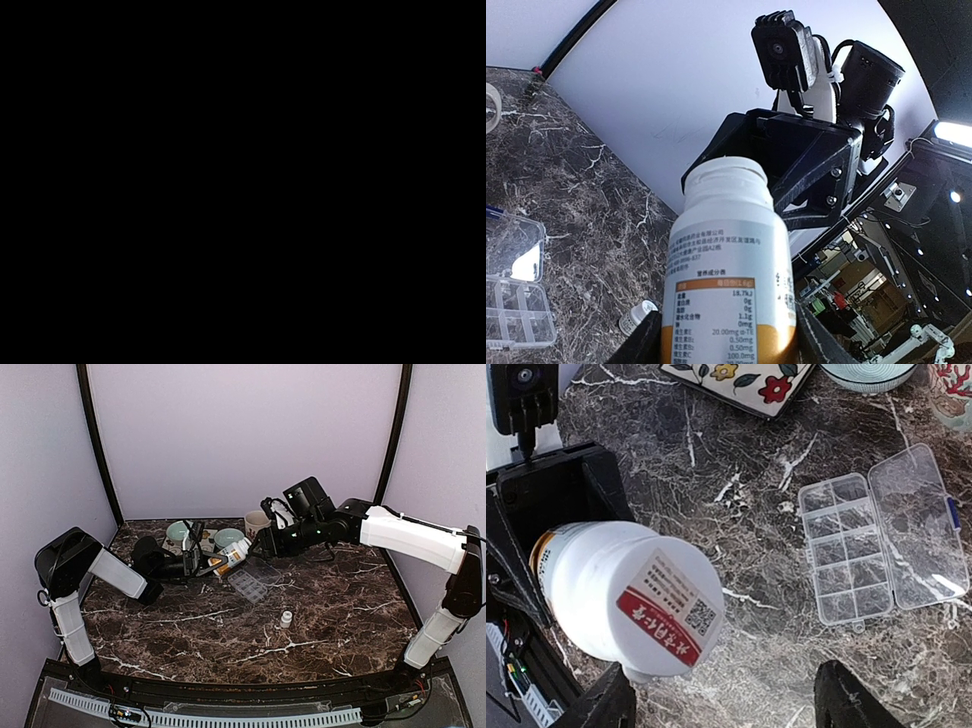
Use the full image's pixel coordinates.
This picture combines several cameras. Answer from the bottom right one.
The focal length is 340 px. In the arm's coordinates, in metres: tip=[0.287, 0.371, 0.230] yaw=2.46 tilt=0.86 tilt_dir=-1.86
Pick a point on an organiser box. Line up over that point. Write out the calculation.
Organiser box: pixel (844, 555)
Going straight down, the gripper lands at: (825, 635)
Error right in the image ≈ 0.021 m
Error up in the image ≈ 0.071 m
Image right, in the arm's axes = (cos(yaw), sin(yaw)) = (cos(2.46), sin(2.46)) = (-0.777, 0.630)
Image up, in the arm's axes = (-sin(yaw), cos(yaw)) = (-0.630, -0.777)
Move = error right · image right + error up · image up = 0.021 · (-0.777, 0.630) + 0.071 · (-0.630, -0.777) = (-0.061, -0.042) m
New position = tip + move = (0.287, 0.371) + (-0.061, -0.042) = (0.226, 0.329) m
Distance to move = √((-0.061)² + (-0.042)²) = 0.074 m
Lined up already (within 0.02 m)? 0.074 ≥ 0.02, so no
